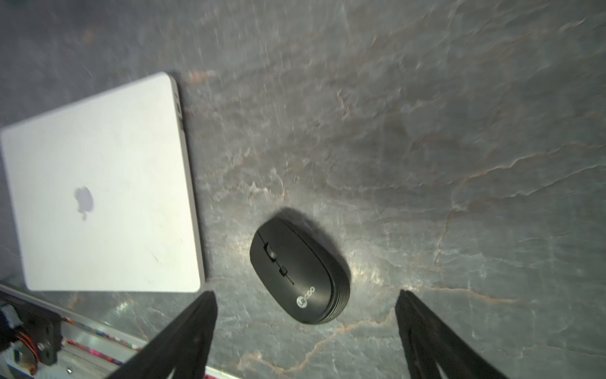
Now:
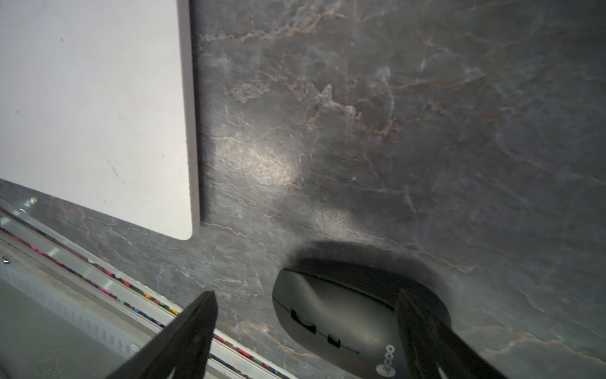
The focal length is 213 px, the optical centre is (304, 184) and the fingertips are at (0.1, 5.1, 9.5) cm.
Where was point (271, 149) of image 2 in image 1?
[235, 220]
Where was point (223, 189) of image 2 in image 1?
[215, 252]
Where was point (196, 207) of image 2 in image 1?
[201, 266]
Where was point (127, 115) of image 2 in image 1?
[163, 224]
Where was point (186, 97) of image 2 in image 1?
[191, 204]
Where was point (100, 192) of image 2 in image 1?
[147, 276]
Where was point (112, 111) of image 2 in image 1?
[155, 224]
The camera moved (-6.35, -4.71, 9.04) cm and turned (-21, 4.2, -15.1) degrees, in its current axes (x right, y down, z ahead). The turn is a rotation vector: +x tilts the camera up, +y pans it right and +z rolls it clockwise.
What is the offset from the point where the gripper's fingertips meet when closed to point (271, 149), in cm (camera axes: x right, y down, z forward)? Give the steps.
Same point in image 1: (235, 220)
Lens distortion: small
Without the rotation = (235, 220) rotated by (21, -4.2, 15.1) degrees = (219, 119)
Shift in x = 219 − 271 = -52 px
Pixels from centre = 219 − 304 = -85 px
Depth = (focal length × move right − pixels from centre × move ahead) ÷ shift = (213 × (-6.35) − (-85) × 9.04) ÷ (-52) = (-1352.55 − (-768.4)) ÷ (-52) = -584.15 ÷ (-52) = 11.2 cm
Right of the camera = (x − centre x) × depth ÷ focal length = (271 − 304) × 11.2 ÷ 213 = -1.7 cm
Down from the camera = (y − centre y) × depth ÷ focal length = (149 − 184) × 11.2 ÷ 213 = -1.8 cm
From the fingertips = (right, down, depth) − fingertips = (-1.7, -1.8, 11.2) − (0.1, 5.1, 9.5) = (-1.8, -6.9, 1.7) cm
Between the fingers? no
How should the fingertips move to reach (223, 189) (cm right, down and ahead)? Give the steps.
Same point in image 1: (215, 252)
Lens distortion: small, but non-square pixels can throw off triangulation
Depth ≈ 13.2 cm
Right of the camera = (x − centre x) × depth ÷ focal length = (223 − 304) × 13.2 ÷ 213 = -5.0 cm
Down from the camera = (y − centre y) × depth ÷ focal length = (189 − 184) × 13.2 ÷ 213 = 0.3 cm
From the fingertips = (right, down, depth) − fingertips = (-5.0, 0.3, 13.2) − (0.1, 5.1, 9.5) = (-5.1, -4.8, 3.7) cm
Between the fingers? no
